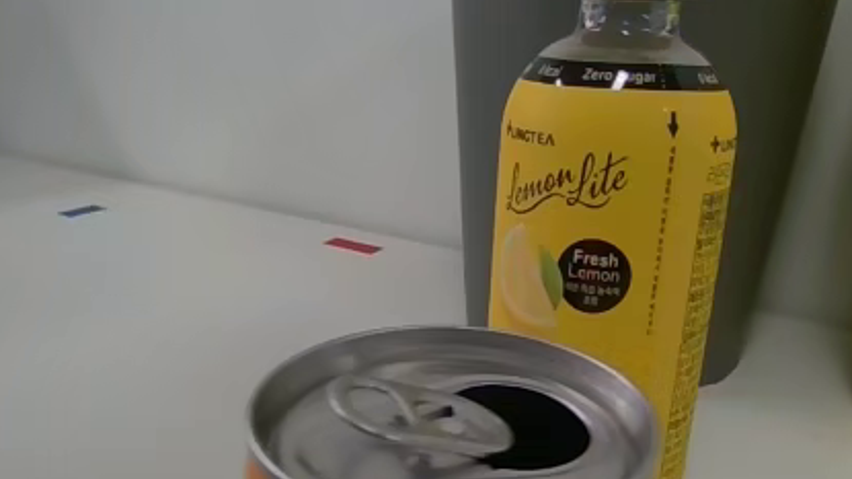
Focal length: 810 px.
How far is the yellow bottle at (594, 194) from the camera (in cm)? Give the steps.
Actual span: about 6.1 cm
Edge pixels: (498, 181), (726, 214)
Apparent span = sqrt((726 - 498)^2 + (214 - 181)^2) = 230 px
Depth = focal length * actual span / apparent span = 810 * 6.1 / 230 = 21.5 cm
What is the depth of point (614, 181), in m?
0.198
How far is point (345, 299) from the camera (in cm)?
50.7
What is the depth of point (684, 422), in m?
0.232
